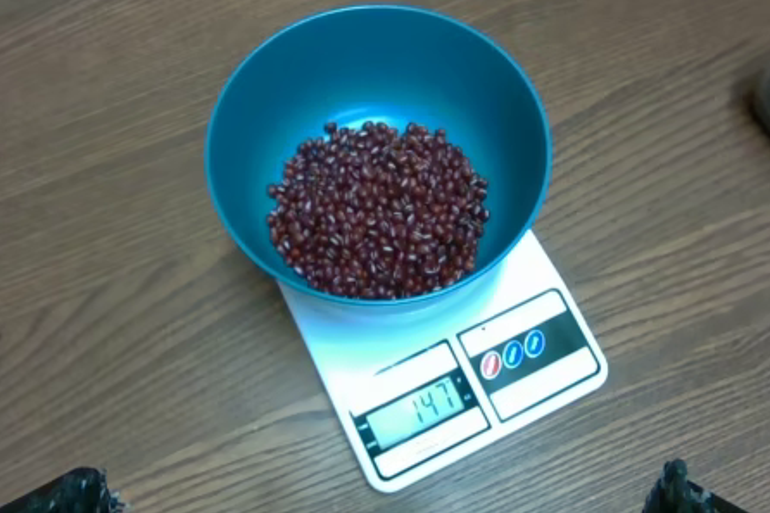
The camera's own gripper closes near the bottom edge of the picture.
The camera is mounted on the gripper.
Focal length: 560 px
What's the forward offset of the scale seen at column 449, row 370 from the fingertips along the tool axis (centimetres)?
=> Still 20.0 cm.
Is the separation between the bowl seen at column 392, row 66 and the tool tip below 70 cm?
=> Yes
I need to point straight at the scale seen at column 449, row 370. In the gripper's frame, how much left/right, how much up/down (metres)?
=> Move 0.036 m to the right and 0.103 m down.
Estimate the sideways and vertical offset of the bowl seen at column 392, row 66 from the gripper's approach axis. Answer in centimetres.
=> The sideways and vertical offset from the gripper's axis to the bowl seen at column 392, row 66 is 0.4 cm to the right and 5.3 cm up.
